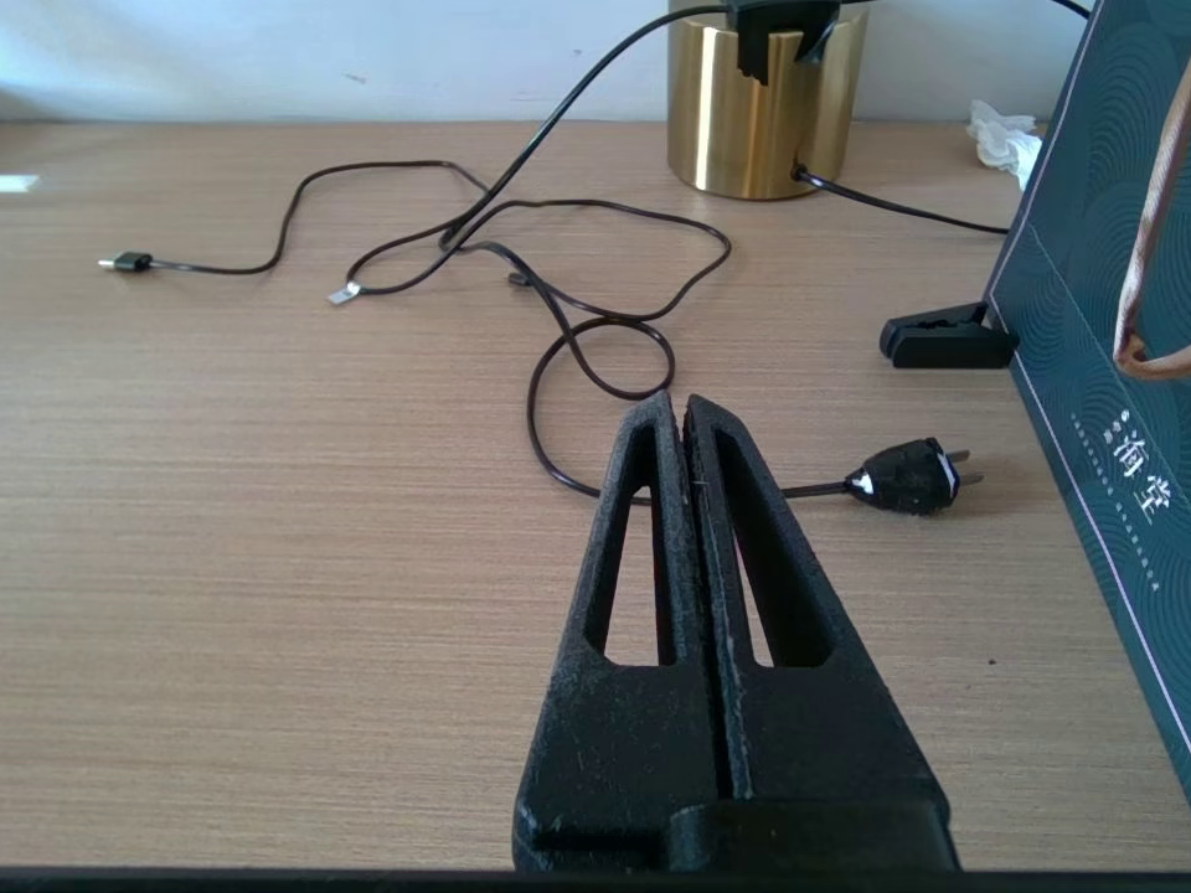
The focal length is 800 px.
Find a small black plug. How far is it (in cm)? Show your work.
Location: (909, 481)
Edge pixels: (899, 445), (927, 514)
Span in pixels = √((927 - 899)² + (514 - 445)²) = 74 px
True span ≈ 3.0 cm
Distance = focal length × true span / span in pixels = 800 × 3.0 / 74 = 32.4 cm
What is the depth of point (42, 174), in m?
0.547
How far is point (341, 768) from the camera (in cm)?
26.6
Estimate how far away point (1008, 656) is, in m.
0.293
